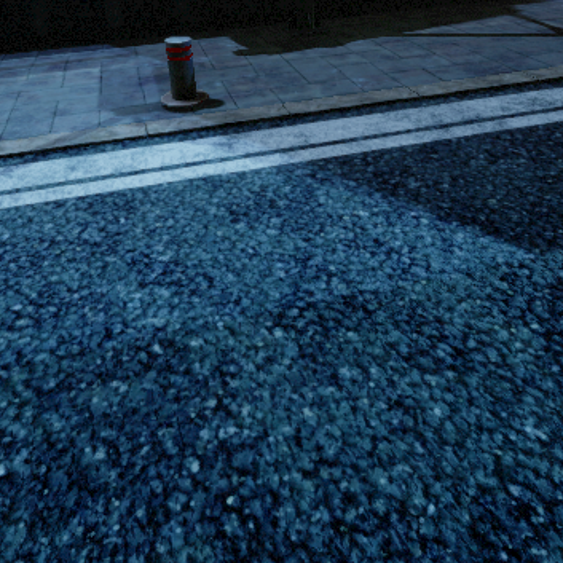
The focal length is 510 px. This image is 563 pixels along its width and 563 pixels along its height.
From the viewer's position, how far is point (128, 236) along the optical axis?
9.79 feet

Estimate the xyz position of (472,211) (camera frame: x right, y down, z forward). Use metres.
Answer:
(1.15, -0.45, 3.14)

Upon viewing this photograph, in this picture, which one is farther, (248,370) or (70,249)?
(70,249)

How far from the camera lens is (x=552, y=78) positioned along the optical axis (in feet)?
15.9

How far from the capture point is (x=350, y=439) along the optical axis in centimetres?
202

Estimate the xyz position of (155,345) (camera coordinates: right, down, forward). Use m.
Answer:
(-0.57, 0.27, 2.36)

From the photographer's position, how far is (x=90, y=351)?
91.8 inches

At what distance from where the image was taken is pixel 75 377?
223cm

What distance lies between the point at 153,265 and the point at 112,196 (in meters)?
0.85

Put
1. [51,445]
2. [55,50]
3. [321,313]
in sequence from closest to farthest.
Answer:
1. [51,445]
2. [321,313]
3. [55,50]

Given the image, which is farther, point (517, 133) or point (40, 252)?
point (517, 133)

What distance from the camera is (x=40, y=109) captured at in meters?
4.57

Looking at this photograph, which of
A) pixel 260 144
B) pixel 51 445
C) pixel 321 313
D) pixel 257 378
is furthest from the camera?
pixel 260 144

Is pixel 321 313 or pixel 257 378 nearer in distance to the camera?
pixel 257 378

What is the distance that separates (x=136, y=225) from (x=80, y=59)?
3.96 m

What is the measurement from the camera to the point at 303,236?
2.97 m

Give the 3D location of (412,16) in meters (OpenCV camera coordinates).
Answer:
(1.91, -3.86, 7.00)

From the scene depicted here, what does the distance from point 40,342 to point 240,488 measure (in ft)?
3.81

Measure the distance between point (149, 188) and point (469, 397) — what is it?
232 centimetres

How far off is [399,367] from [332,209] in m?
1.22

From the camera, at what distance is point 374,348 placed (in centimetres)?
235

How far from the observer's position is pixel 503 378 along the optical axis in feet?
7.30

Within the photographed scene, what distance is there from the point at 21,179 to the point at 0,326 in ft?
5.05
